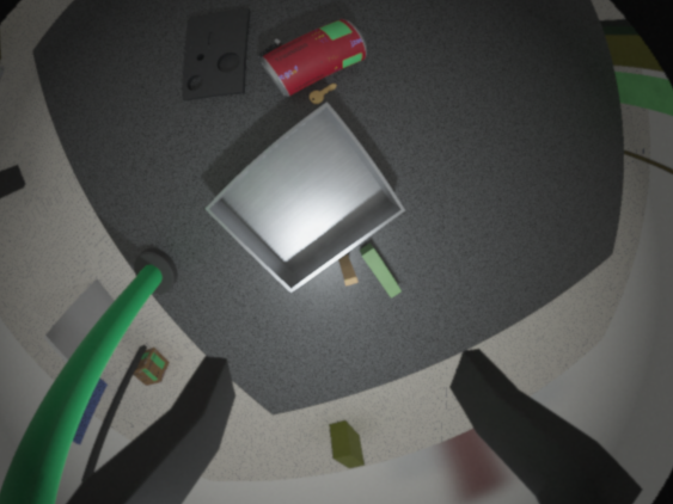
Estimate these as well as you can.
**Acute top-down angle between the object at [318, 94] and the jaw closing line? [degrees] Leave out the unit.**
37

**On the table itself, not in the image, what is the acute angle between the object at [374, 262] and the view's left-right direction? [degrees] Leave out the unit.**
56

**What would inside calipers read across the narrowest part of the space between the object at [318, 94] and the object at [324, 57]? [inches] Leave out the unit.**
0.7

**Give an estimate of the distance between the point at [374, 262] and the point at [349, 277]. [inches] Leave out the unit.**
2.8

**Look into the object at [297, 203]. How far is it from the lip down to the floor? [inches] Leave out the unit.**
2.1

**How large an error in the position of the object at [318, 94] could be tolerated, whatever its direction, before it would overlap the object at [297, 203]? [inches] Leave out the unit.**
0.3

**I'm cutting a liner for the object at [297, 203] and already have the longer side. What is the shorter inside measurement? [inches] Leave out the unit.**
6.7

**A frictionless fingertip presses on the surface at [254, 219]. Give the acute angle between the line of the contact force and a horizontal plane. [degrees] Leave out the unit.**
90

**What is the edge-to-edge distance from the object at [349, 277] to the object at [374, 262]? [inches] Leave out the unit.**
0.8

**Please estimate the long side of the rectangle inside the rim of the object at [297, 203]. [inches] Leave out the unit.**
7.9

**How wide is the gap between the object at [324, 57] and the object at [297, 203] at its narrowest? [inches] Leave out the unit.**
1.4

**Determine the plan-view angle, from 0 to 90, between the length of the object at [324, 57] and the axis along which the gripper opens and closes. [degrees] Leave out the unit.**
31

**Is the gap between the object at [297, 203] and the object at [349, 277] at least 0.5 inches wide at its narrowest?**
yes

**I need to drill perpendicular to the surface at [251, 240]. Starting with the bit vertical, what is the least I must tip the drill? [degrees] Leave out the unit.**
88

